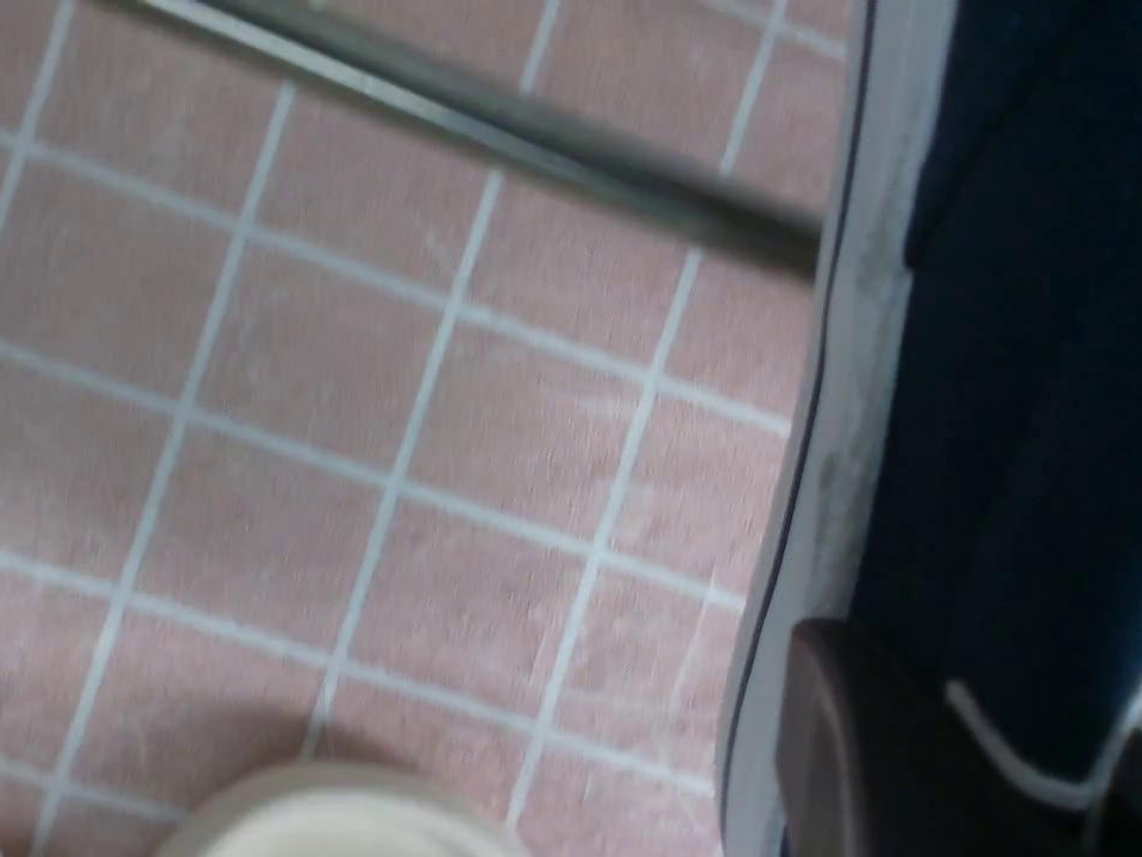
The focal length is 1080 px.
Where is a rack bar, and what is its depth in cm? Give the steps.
Location: (494, 131)
Opposite edges: (458, 144), (487, 75)
Size in the image = √((487 − 458)² + (144 − 75)²) = 75 px
Real size ≈ 1.6 cm
Distance = focal length × real size ÷ size in the image = 1080 × 1.6 ÷ 75 = 23.0 cm
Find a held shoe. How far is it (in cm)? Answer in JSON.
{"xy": [327, 823], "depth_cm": 22.1}
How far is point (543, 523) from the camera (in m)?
0.244
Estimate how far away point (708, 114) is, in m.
0.244
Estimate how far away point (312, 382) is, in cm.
23.8
